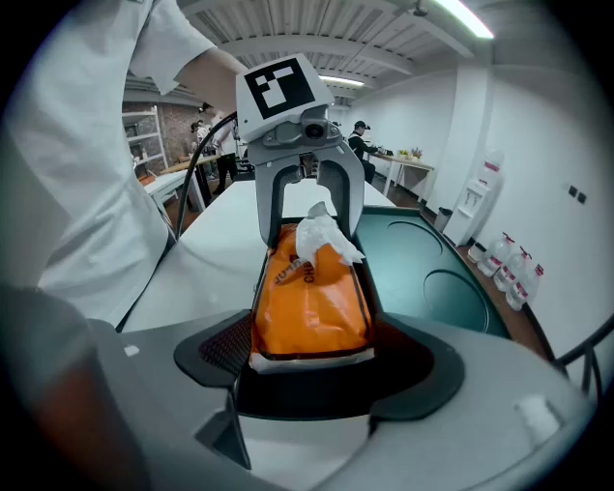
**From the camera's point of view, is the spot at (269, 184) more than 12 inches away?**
No.

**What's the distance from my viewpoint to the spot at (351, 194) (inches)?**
It's roughly 6.0 inches from the lens.

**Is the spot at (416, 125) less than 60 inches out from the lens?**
No.

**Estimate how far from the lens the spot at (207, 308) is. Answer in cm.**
Roughly 17.1 centimetres.

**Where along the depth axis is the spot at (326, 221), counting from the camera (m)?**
Close to 0.120 metres.

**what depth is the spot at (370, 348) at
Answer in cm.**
That's 7.6 centimetres.

